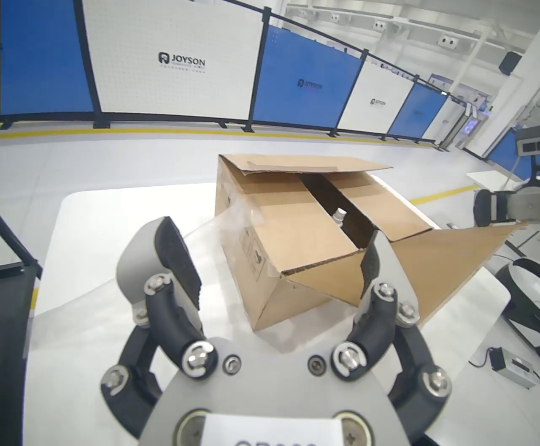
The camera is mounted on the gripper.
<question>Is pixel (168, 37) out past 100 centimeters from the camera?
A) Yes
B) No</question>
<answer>A</answer>
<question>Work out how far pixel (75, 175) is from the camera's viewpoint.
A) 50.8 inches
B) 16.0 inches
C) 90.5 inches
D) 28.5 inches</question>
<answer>A</answer>
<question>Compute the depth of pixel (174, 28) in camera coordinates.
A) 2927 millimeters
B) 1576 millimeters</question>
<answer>B</answer>
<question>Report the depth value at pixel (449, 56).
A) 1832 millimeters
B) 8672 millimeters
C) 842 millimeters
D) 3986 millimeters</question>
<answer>D</answer>
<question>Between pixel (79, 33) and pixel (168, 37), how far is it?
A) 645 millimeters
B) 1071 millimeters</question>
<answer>A</answer>
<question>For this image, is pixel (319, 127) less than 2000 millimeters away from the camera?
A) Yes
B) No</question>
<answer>B</answer>
